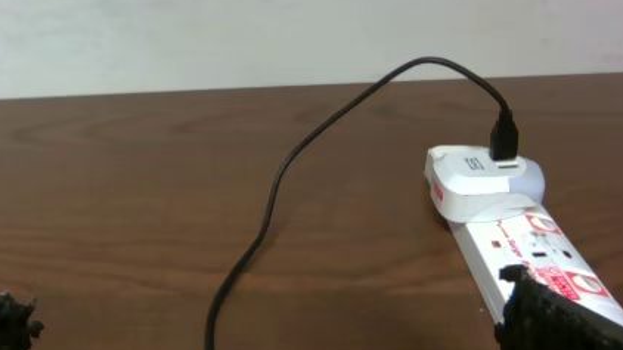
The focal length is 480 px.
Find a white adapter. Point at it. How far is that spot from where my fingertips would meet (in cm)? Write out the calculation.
Where the fingertips would meet: pixel (250, 336), depth: about 9.5 cm
White adapter: pixel (486, 192), depth: about 32.0 cm
Ahead = object depth - fingertip depth = 32.0 - 9.5 = 22.5 cm
Right of the fingertips: about 15.8 cm
Down from the fingertips: about -1.3 cm
Total distance = sqrt(ahead^2 + right^2 + down^2) = sqrt(22.5^2 + 15.8^2 + (-1.3)^2) = 27.5 cm
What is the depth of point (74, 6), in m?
0.579
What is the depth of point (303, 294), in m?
0.317
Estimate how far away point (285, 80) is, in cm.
61.0
